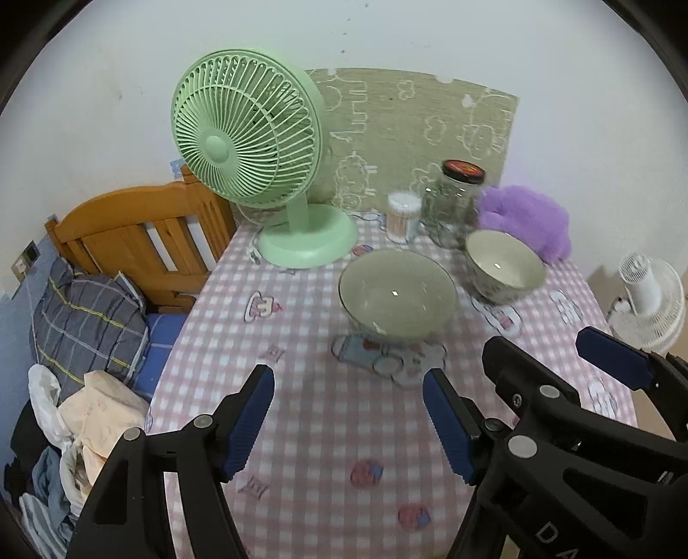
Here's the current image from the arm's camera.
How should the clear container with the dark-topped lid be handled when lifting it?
Grip its sides gently; avoid dropping it.

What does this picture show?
A gripper's black and blue fingers reach over a table with a checked cloth, holding bowls, jars, a fan and a fluffy purple item, beside a wooden bed frame with a pillow and clothes.

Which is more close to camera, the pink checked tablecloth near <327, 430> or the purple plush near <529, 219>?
pink checked tablecloth

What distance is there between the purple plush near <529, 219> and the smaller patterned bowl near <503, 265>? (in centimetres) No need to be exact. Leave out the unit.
13

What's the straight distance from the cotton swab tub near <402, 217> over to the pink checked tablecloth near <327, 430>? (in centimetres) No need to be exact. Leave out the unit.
32

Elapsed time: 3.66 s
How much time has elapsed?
The elapsed time is 3.66 s.

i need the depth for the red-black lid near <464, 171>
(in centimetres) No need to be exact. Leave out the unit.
33

